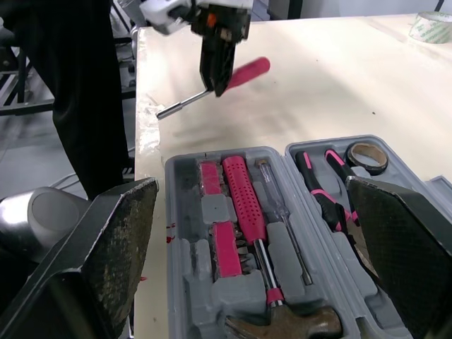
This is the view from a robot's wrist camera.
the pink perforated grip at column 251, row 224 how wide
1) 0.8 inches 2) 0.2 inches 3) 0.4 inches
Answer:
1
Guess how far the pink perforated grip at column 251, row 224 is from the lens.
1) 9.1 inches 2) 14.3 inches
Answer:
1
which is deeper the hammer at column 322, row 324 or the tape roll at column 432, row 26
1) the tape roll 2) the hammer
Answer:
1
